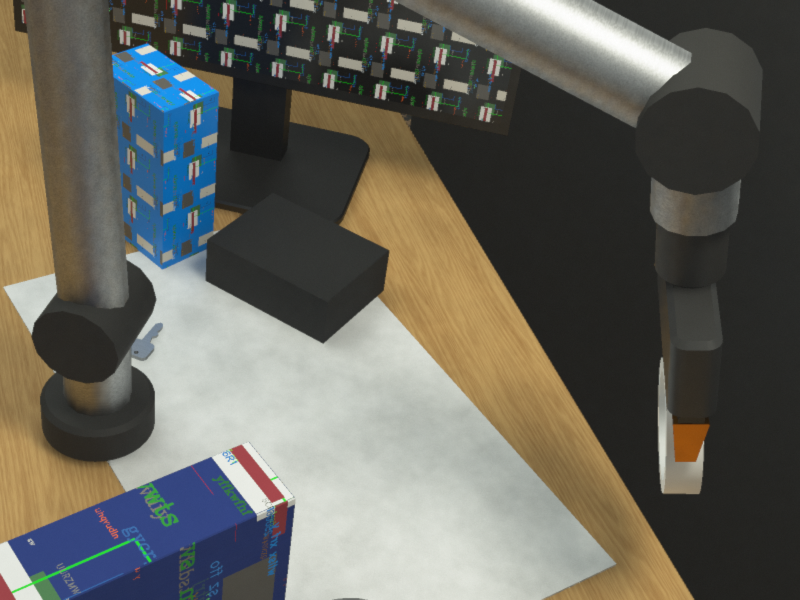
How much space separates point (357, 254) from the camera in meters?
1.176

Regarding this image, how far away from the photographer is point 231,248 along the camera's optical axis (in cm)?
116.1

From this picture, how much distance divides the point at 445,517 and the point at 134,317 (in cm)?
28.4

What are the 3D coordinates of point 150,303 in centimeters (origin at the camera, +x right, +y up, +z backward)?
(-18.9, -0.3, -98.7)

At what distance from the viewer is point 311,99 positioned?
147.1cm

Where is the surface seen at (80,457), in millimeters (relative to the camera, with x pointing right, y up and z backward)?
(-247, -122, -1006)

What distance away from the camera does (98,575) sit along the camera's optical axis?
2.459 ft

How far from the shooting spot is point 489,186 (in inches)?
79.70

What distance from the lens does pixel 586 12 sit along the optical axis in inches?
28.16

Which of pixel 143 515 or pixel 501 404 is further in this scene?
pixel 501 404

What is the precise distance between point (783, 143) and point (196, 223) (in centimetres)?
59.0

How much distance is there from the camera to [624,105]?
72.4cm

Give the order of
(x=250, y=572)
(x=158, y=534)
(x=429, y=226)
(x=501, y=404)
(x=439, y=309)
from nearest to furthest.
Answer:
1. (x=158, y=534)
2. (x=250, y=572)
3. (x=501, y=404)
4. (x=439, y=309)
5. (x=429, y=226)

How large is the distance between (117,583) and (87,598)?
19 millimetres

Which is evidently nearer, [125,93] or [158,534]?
[158,534]

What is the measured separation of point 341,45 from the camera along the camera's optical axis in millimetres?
1239

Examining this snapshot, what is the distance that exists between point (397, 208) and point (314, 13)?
21.9 cm
